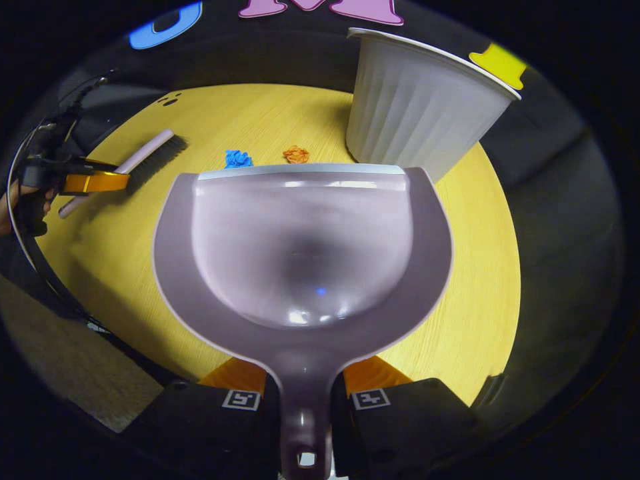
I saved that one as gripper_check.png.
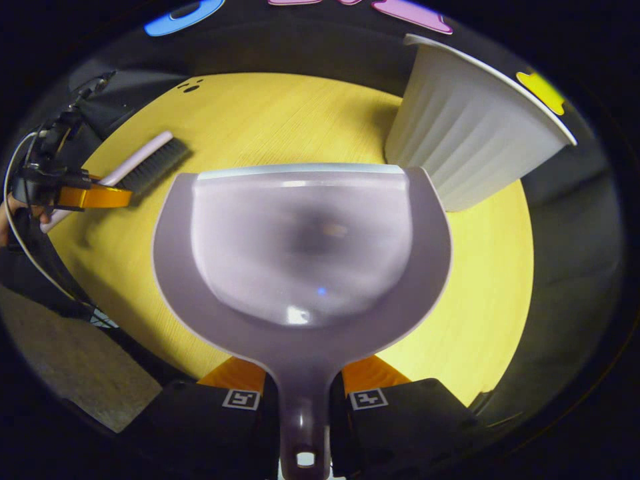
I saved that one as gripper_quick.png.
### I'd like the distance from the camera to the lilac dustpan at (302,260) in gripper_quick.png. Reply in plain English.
Its depth is about 153mm.

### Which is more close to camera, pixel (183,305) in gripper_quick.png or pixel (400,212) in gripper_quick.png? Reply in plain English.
pixel (183,305) in gripper_quick.png

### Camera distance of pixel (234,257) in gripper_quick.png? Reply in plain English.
150mm or so.

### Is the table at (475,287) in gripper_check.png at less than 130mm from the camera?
No.

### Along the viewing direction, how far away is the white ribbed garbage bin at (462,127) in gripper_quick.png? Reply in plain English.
The white ribbed garbage bin at (462,127) in gripper_quick.png sits about 123mm away.

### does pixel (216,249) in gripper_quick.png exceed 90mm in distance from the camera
Yes.

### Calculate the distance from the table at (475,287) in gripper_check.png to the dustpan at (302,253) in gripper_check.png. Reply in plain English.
Approximately 282mm.

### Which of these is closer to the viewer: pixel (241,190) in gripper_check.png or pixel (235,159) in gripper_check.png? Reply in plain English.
Going with pixel (241,190) in gripper_check.png.

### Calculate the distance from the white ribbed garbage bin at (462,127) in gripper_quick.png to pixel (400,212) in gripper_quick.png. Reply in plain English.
Roughly 107mm in a straight line.

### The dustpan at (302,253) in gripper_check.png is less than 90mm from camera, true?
No.

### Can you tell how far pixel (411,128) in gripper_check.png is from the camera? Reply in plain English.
197mm, roughly.

